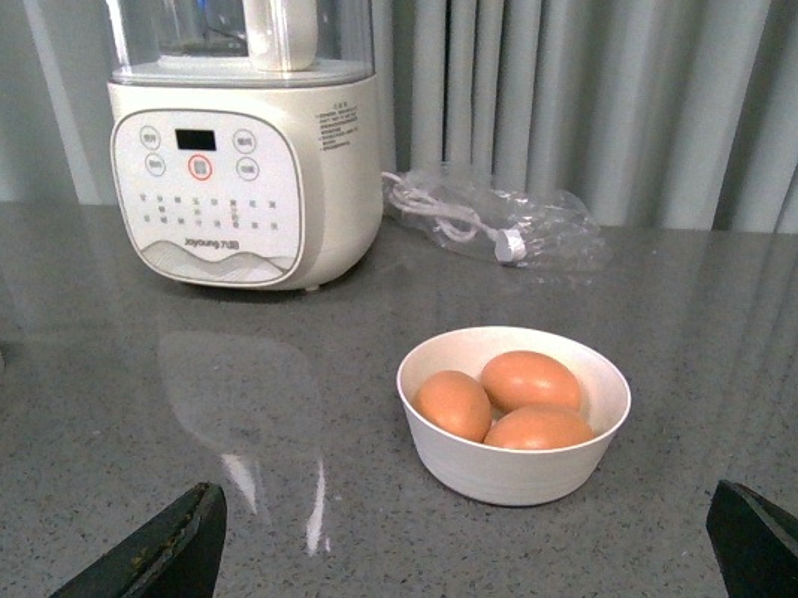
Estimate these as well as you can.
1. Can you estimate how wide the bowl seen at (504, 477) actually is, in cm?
10.7 cm
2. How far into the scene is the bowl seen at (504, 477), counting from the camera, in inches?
10.8 in
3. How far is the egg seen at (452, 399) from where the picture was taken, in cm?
30.3 cm
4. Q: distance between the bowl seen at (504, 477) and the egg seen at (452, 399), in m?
0.050 m
